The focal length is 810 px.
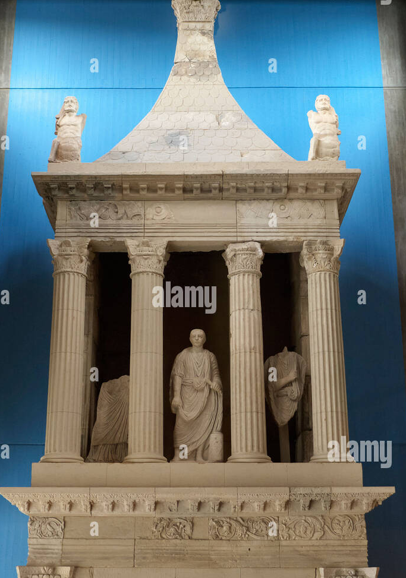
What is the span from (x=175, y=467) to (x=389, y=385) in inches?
271

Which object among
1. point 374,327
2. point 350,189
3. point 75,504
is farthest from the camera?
point 374,327

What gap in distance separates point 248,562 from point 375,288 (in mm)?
8459

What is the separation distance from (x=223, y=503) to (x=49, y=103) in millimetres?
12095

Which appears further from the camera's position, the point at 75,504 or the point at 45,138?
the point at 45,138

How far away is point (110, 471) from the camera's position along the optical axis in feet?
46.6

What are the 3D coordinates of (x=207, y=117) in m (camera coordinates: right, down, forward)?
(0.09, -3.63, 17.45)

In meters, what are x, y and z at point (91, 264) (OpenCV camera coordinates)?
(-2.30, -0.50, 16.80)

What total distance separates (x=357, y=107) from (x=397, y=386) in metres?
7.37

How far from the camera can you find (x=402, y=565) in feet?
57.8

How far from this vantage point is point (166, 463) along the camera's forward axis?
1433cm

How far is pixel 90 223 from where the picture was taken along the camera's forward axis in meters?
16.0

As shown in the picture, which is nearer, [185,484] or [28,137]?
[185,484]

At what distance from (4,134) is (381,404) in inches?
459

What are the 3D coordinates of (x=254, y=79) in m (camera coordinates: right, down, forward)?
(1.33, -5.45, 21.49)

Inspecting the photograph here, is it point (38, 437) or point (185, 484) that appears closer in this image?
point (185, 484)

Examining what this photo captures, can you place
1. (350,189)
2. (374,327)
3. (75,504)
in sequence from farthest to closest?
(374,327) → (350,189) → (75,504)

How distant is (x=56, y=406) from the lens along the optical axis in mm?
14820

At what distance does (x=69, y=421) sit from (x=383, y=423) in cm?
779

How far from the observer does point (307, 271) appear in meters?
15.9

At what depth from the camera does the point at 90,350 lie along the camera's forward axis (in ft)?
54.7

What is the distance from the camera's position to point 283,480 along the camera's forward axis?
558 inches

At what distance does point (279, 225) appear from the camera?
52.7 ft
